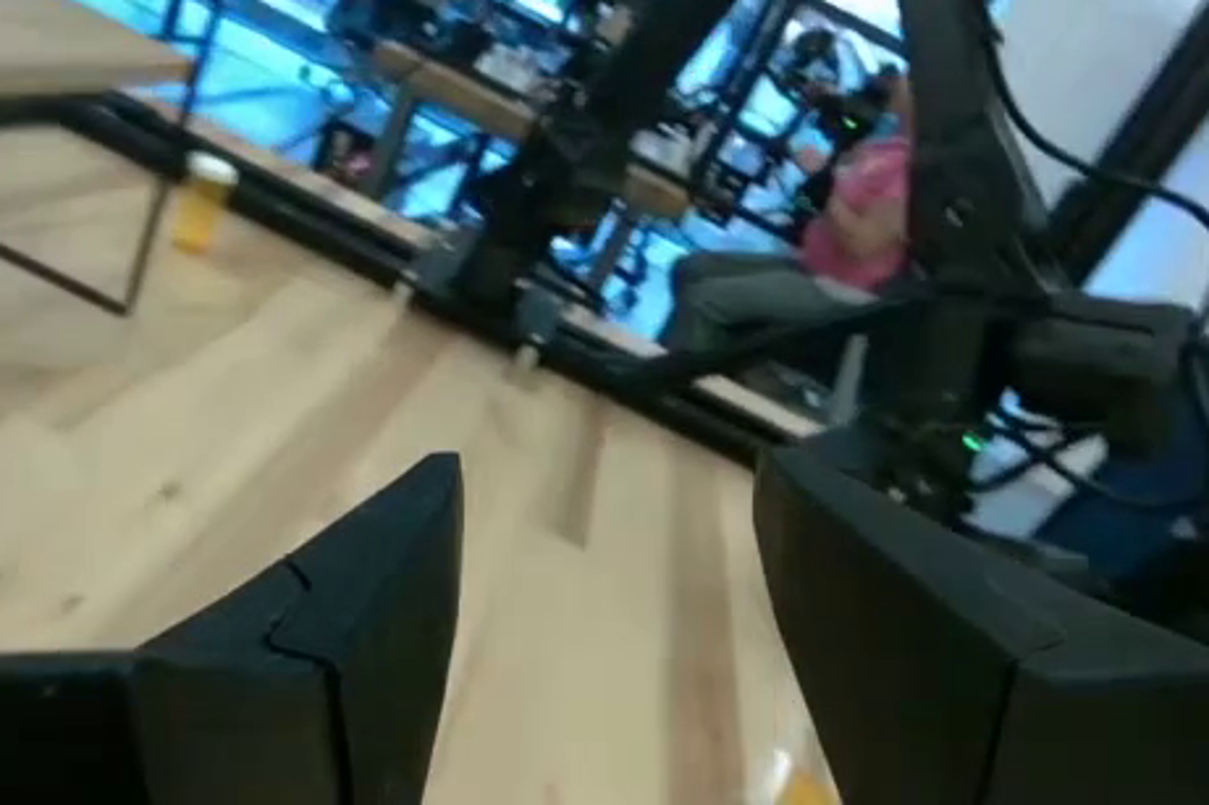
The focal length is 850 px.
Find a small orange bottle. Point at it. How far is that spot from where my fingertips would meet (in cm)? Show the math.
Where the fingertips would meet: at (609, 490), depth ≈ 11.0 cm
Small orange bottle: at (203, 192), depth ≈ 55.7 cm
Ahead = object depth - fingertip depth = 55.7 - 11.0 = 44.7 cm
Right of the fingertips ≈ -22.5 cm
Down from the fingertips ≈ -11.7 cm
Distance = sqrt(ahead^2 + right^2 + down^2) = sqrt(44.7^2 + (-22.5)^2 + (-11.7)^2) = 51.4 cm
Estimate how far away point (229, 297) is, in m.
0.54
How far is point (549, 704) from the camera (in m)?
0.35
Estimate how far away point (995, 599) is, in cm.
6.6
